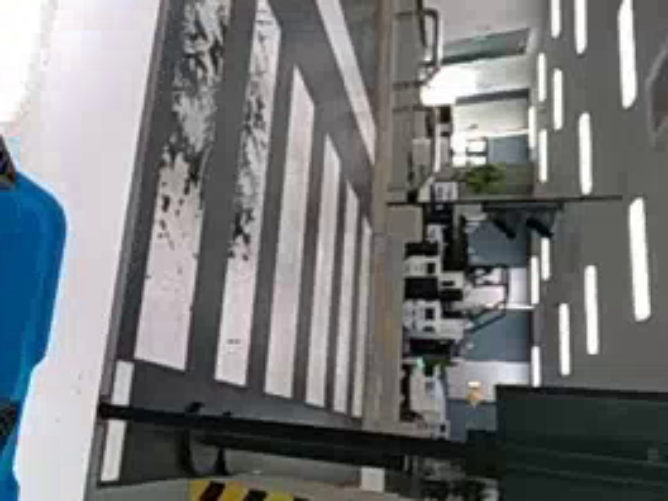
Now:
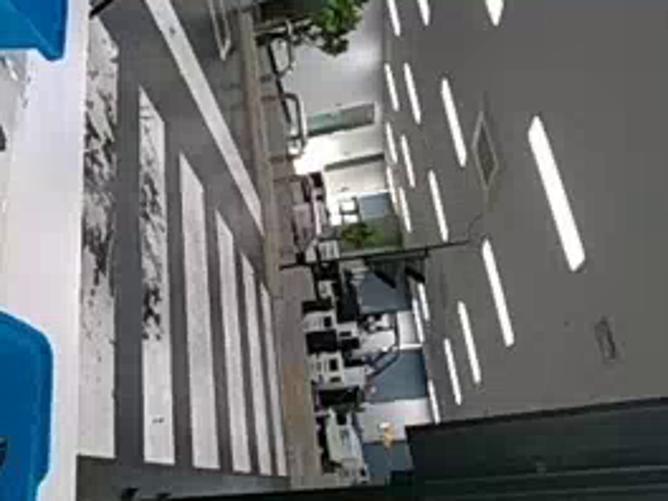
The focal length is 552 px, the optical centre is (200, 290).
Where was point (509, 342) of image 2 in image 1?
[642, 317]
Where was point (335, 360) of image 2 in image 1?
[432, 309]
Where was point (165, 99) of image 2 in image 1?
[286, 5]
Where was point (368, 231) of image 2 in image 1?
[494, 175]
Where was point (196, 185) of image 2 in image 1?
[307, 106]
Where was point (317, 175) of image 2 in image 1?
[446, 109]
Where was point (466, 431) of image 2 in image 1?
[569, 399]
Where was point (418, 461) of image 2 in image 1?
[504, 424]
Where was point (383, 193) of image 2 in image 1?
[520, 135]
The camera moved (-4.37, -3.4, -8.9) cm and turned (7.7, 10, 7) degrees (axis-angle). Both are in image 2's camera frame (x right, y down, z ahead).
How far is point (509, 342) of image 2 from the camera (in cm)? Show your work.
Match in image 1: (642, 317)
Lens distortion: small
With the camera's turn undone = (642, 317) rotated by (-7.7, -10, -7) degrees = (509, 342)
Disparity in x = 509 - 509 = 0 px, too small to triangulate
Depth ≈ 625.5 cm
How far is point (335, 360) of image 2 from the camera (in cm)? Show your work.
Match in image 1: (432, 309)
Lens distortion: small
With the camera's turn undone = (432, 309) rotated by (-7.7, -10, -7) degrees = (332, 359)
Disparity in x = 332 - 335 = -3 px, too small to triangulate
Depth ≈ 917.4 cm
